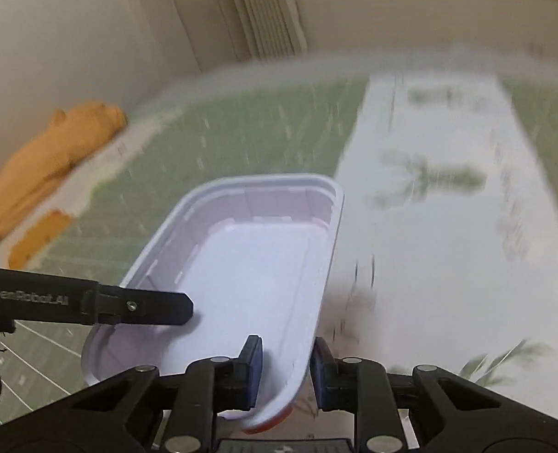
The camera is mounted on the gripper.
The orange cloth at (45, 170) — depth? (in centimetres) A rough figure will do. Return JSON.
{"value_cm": 86}

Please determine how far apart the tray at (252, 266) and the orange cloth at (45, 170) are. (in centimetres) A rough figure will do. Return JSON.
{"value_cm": 99}

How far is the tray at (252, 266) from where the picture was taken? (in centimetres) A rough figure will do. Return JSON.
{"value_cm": 19}

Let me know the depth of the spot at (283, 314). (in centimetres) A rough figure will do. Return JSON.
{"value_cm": 16}

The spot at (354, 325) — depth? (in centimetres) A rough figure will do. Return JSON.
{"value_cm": 29}

